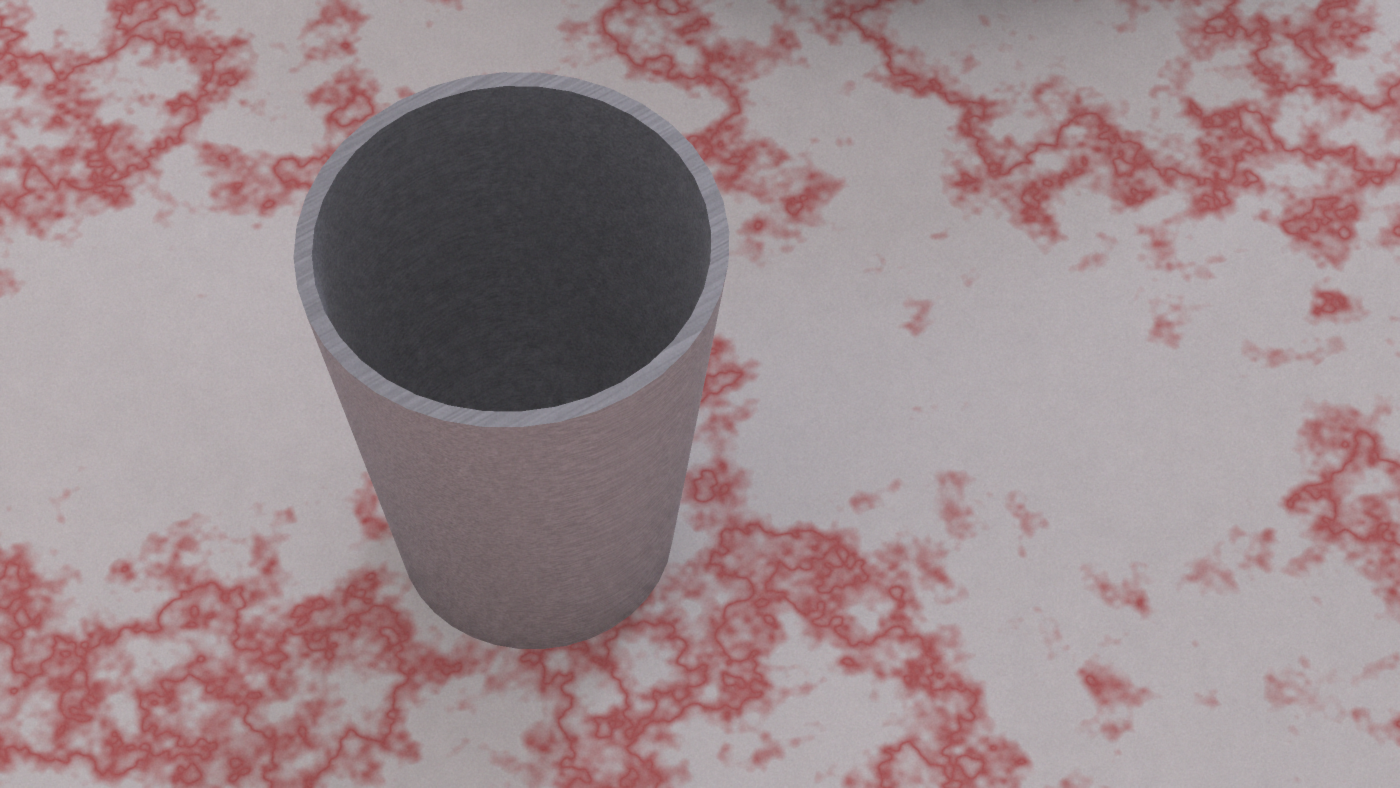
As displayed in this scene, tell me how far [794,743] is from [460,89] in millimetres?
132

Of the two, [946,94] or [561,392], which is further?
[946,94]

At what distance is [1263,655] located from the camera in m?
0.70

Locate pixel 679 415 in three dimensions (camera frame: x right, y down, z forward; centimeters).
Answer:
(-0.3, 0.4, 65.3)

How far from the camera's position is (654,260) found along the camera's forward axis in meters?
0.68

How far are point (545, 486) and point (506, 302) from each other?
67 mm

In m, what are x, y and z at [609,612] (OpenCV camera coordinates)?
(-0.016, 0.039, 0.701)

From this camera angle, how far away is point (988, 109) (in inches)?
30.41

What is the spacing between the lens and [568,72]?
2.554 ft

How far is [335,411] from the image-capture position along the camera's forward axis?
2.411 ft

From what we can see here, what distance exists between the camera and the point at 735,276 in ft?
2.46

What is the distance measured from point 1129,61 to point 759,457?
120 mm

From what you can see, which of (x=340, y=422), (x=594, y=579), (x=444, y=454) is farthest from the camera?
(x=340, y=422)

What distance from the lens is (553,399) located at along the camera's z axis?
724 millimetres

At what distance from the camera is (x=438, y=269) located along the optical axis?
69.0 cm

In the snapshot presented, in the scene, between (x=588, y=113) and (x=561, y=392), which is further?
(x=561, y=392)

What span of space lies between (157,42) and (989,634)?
213mm

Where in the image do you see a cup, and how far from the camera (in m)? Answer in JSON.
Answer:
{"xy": [518, 309], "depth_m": 0.705}
